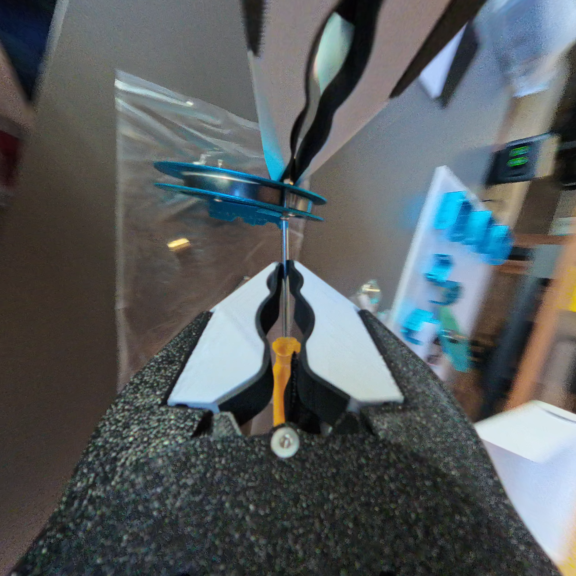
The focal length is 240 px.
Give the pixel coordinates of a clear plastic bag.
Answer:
(174, 156)

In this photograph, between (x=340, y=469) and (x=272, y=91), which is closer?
(x=340, y=469)

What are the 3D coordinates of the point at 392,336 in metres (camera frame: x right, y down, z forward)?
(0.036, 0.017, 0.083)

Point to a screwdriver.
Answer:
[285, 311]

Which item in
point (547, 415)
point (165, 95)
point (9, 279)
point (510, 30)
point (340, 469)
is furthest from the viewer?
point (547, 415)

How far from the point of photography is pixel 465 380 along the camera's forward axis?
2.484 meters

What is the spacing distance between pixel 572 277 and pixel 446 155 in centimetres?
98.1

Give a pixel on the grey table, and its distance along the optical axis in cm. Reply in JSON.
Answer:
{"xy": [62, 218], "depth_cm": 17.6}

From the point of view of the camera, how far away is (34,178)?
0.165 m

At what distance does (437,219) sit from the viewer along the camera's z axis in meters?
0.399

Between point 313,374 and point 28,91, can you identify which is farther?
point 28,91

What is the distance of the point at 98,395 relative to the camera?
0.212 metres

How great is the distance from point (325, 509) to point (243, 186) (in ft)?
0.426

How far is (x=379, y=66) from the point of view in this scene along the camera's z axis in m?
0.095

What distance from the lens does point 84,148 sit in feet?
0.573

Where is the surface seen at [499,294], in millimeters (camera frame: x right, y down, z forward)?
(2240, 68, 2561)

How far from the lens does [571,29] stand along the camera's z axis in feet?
1.240

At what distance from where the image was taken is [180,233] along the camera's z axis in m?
0.218

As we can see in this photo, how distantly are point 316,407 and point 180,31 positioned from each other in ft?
0.914
